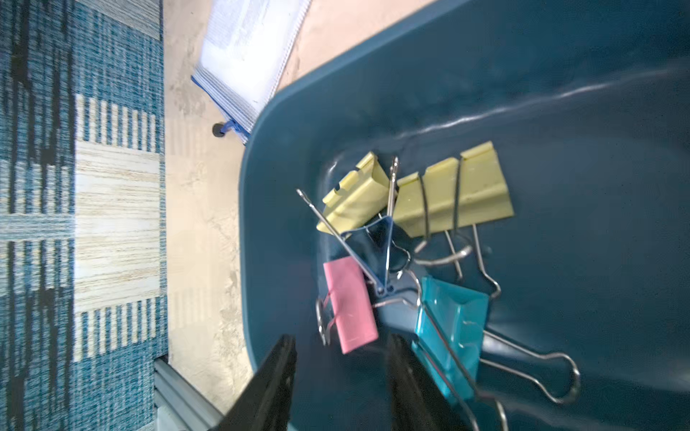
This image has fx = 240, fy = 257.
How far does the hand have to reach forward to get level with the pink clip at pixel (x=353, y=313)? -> Around 0.046m forward.
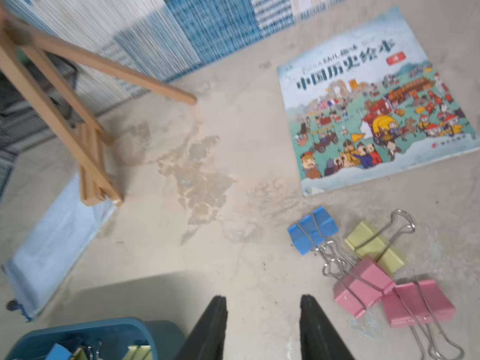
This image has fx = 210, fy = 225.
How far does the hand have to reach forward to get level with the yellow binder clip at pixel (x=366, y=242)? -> Around 0.113m forward.
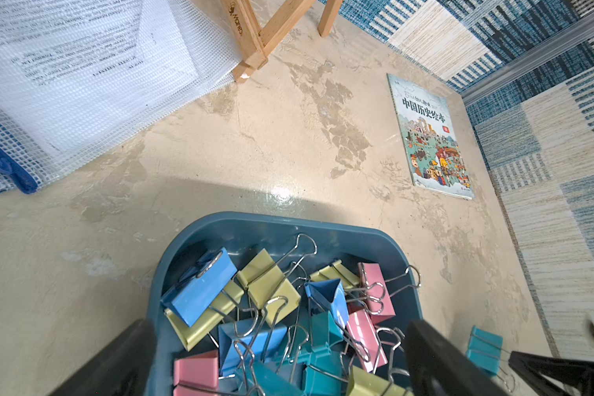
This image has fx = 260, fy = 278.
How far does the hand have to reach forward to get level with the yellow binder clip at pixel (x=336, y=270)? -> Around 0.147m forward.
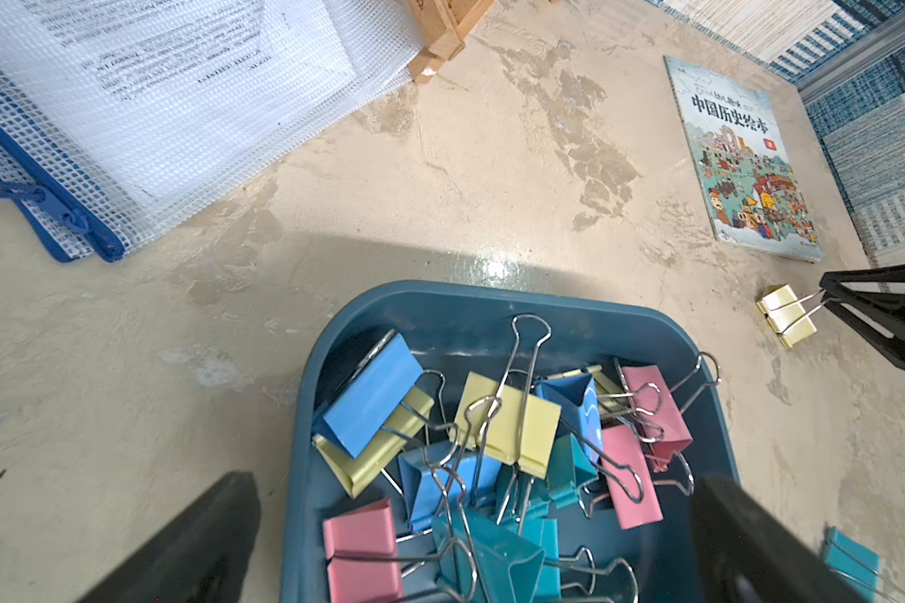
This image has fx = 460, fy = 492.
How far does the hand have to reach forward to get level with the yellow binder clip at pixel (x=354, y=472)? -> Around 0.070m forward.
